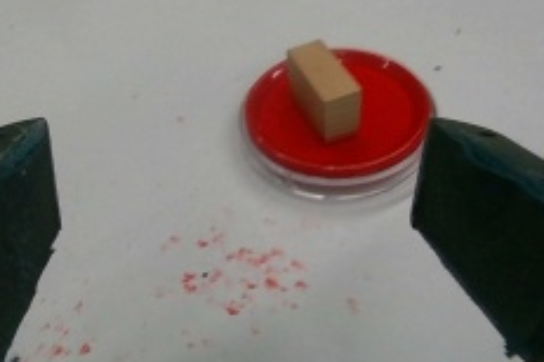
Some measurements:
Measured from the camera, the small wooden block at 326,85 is 188 mm away.
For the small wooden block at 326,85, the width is 24 mm.
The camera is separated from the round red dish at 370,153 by 194 mm.
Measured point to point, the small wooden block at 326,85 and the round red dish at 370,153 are 31 mm apart.
